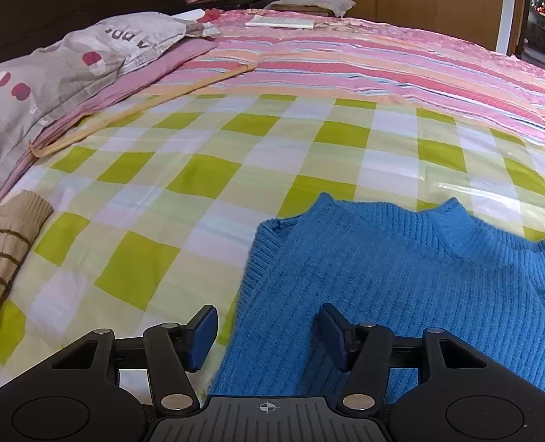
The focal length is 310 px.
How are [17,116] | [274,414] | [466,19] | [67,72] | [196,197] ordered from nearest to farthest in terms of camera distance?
[274,414] < [196,197] < [17,116] < [67,72] < [466,19]

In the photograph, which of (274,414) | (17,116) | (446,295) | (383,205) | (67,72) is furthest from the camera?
(67,72)

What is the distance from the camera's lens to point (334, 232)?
20.5cm

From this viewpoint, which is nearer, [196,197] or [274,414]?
[274,414]

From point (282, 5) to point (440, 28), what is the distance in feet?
3.831

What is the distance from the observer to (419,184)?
10.43 inches

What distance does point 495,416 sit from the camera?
0.040 m

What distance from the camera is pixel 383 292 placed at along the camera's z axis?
0.548 ft

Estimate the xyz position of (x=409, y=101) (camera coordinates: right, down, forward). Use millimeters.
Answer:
(200, -177, 396)

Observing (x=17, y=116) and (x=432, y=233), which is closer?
(x=432, y=233)

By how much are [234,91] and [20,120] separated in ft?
1.166

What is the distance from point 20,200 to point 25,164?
5.57 inches

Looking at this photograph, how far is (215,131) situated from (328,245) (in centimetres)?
22.4

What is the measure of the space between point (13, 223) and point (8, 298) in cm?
7.7

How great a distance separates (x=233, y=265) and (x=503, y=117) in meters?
0.470

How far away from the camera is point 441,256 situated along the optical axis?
0.197 meters

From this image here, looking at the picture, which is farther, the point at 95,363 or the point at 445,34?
the point at 445,34

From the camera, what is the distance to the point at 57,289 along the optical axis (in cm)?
21.2

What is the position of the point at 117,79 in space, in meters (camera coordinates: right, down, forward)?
(-0.308, -0.288, 0.517)

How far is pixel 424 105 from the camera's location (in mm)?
388

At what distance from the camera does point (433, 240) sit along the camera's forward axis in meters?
0.206

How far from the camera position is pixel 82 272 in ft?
0.725

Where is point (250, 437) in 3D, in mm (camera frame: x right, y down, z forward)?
(-4, 40, 46)
